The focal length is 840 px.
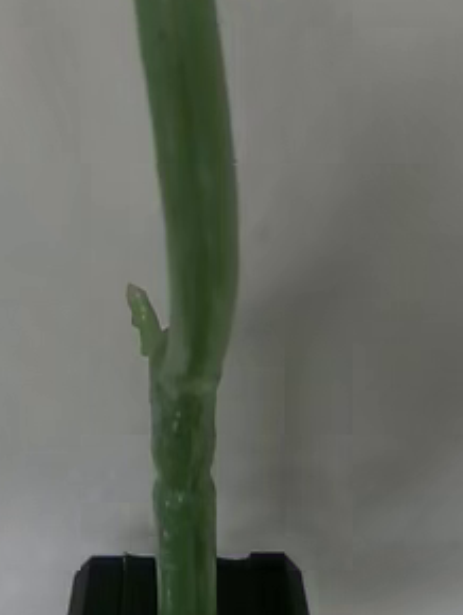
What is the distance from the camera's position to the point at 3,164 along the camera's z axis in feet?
0.29

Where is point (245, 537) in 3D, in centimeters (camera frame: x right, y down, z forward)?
(0.2, 2.9, 11.5)

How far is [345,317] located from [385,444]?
18 millimetres

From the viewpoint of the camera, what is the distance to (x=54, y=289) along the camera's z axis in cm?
9.8

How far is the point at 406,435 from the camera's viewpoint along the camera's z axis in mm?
102

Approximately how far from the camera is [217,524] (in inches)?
4.49

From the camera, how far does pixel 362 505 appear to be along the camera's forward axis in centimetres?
11.0

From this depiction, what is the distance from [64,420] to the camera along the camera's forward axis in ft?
0.36

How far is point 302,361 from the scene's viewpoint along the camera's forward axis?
0.10 m

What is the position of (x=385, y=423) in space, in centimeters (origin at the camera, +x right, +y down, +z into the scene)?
(1.8, 1.3, 10.2)

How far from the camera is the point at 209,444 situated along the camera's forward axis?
0.351 ft

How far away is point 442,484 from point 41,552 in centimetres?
5.7

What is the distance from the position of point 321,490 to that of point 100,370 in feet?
0.10

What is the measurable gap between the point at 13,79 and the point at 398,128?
3.9 centimetres

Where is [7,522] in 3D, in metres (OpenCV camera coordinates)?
(-0.032, 0.030, 0.122)

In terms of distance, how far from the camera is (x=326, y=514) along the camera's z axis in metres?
0.11

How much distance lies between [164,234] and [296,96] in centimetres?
2.1
